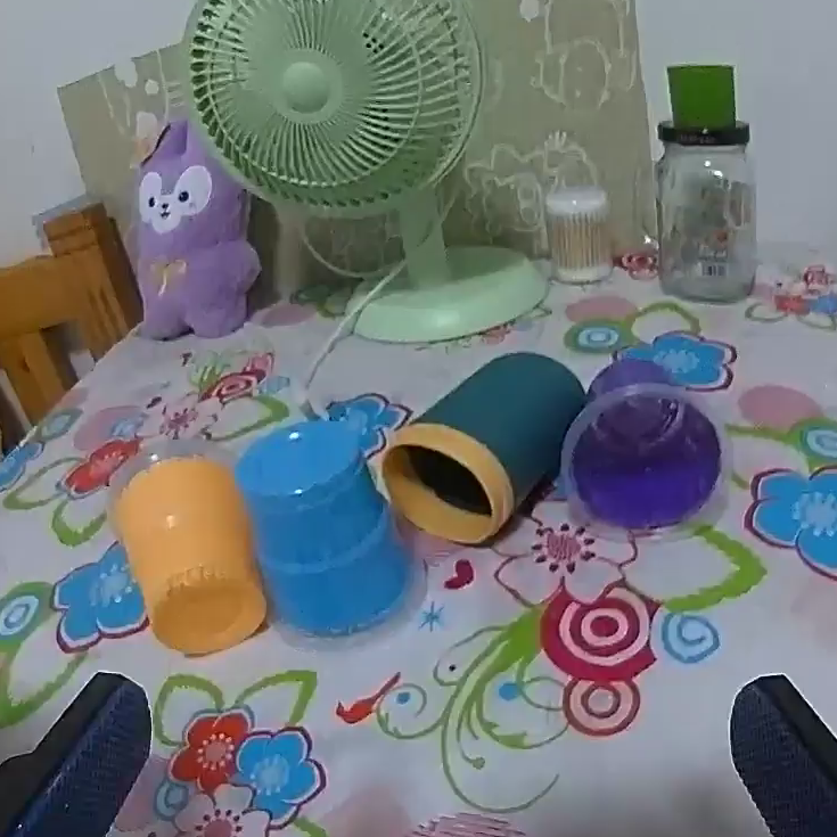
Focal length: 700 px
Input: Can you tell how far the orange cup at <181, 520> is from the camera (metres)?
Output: 0.296 metres
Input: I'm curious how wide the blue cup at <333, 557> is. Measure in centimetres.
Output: 5.9 centimetres
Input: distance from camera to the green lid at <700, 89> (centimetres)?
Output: 43.5 centimetres
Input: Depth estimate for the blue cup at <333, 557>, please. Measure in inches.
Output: 11.2 inches
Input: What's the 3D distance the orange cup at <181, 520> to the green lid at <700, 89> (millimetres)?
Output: 457 millimetres
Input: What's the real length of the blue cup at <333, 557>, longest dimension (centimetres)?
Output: 9.3 centimetres
